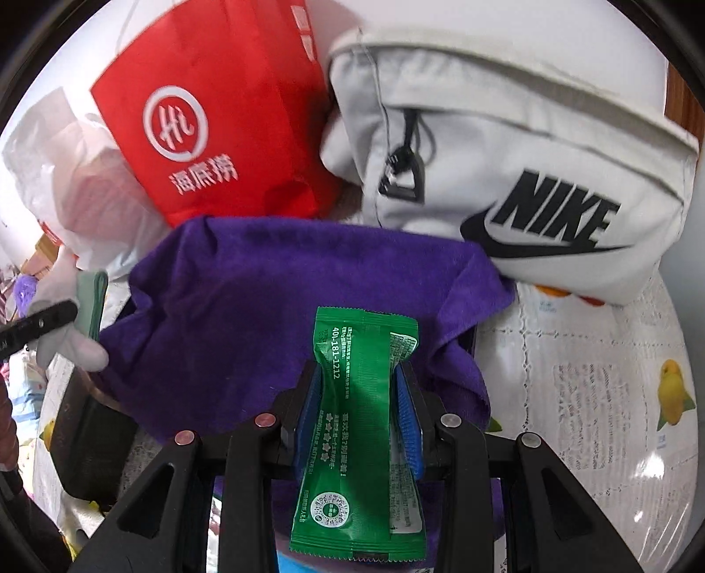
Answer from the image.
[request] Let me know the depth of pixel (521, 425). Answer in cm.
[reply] 13.5 centimeters
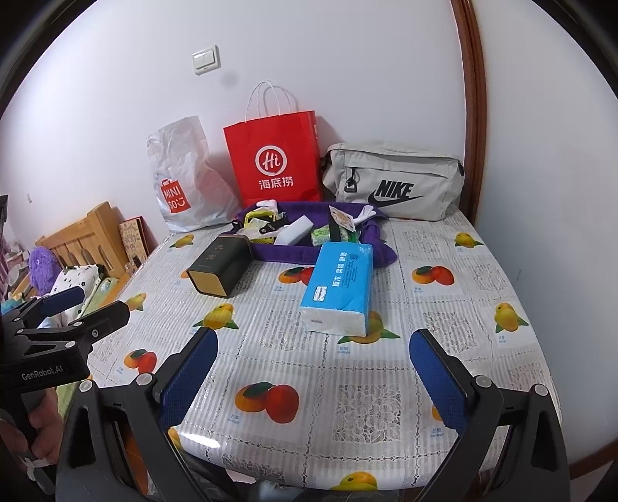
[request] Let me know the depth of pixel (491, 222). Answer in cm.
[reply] 58.3 centimeters
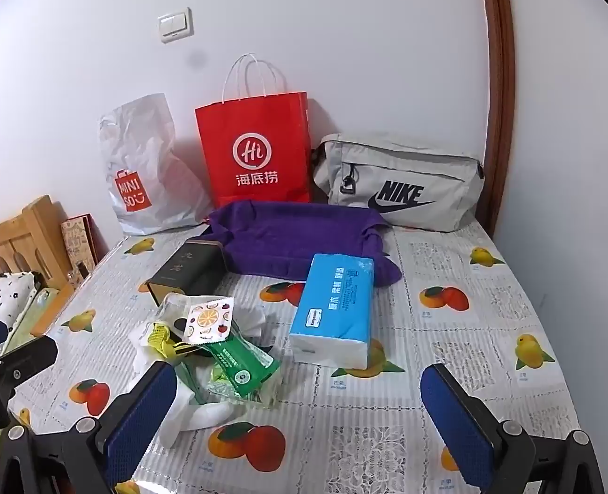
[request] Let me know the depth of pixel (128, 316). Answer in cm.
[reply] 41.4 centimeters
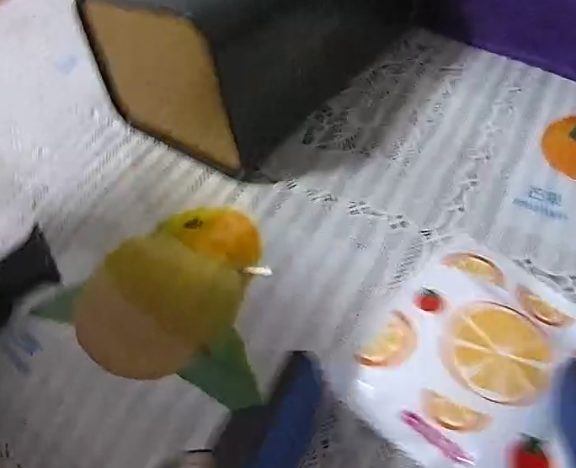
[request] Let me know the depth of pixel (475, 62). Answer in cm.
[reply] 19.7 centimeters
